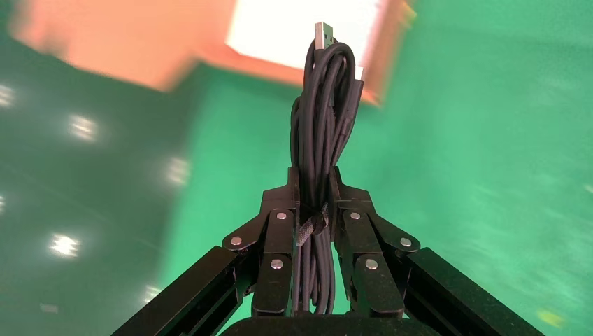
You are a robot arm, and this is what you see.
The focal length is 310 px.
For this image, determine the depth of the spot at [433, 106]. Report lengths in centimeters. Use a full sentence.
Relative to the camera, the spot at [433, 106] sits at a depth of 27.4 centimeters.

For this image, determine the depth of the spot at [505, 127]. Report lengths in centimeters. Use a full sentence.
From the lens, the spot at [505, 127] is about 25.8 centimeters away.

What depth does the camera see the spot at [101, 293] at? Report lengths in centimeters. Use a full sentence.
The estimated depth of the spot at [101, 293] from the camera is 44.8 centimeters.

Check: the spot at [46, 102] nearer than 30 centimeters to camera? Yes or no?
No

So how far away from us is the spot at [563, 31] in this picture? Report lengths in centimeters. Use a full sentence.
The z-distance from the camera to the spot at [563, 31] is 23.6 centimeters.

